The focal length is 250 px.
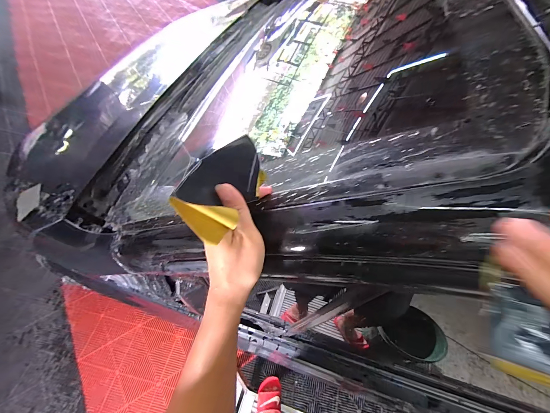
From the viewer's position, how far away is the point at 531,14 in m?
0.248

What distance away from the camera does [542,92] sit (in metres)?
0.208

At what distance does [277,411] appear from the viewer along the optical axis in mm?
1088

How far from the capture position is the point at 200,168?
0.752 ft

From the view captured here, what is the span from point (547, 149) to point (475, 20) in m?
0.204

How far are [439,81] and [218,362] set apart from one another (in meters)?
0.386

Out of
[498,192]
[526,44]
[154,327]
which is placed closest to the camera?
[498,192]

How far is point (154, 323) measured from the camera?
1.781m

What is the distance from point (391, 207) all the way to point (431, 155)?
6.5 cm

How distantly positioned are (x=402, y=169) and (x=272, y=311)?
133.6cm

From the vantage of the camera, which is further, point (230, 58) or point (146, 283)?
point (230, 58)

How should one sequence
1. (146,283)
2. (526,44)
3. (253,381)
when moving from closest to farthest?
(526,44) → (146,283) → (253,381)

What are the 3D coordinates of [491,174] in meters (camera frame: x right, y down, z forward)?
(0.169, -0.025, 0.193)

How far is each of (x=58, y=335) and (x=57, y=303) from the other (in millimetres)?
232

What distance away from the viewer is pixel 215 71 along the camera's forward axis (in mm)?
1076

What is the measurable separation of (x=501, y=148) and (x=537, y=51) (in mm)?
111

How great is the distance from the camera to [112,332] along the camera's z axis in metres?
1.739

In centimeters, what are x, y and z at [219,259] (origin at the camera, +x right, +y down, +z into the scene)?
(-5.7, 5.5, 25.4)

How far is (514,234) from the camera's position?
172mm

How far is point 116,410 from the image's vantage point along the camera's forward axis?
158.7cm

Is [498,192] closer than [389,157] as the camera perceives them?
Yes

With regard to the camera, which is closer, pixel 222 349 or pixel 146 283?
pixel 222 349

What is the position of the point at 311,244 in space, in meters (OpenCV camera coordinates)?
(0.038, 0.040, 0.258)
